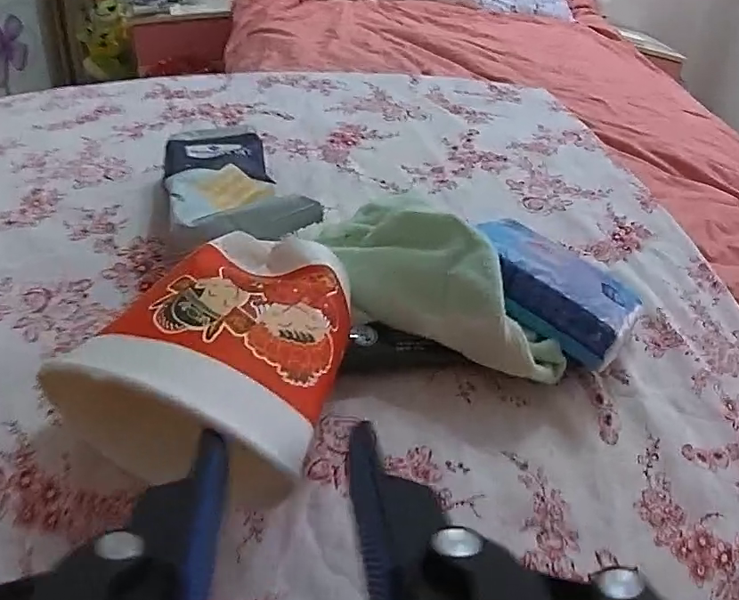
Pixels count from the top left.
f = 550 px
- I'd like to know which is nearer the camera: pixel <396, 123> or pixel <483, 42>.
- pixel <396, 123>
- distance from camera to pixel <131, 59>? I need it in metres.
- 1.98 m
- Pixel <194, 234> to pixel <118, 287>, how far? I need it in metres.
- 0.04 m
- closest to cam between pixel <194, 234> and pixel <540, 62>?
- pixel <194, 234>
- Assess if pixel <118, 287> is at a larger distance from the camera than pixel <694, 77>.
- no
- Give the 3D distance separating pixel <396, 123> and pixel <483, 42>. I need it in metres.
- 1.41 m
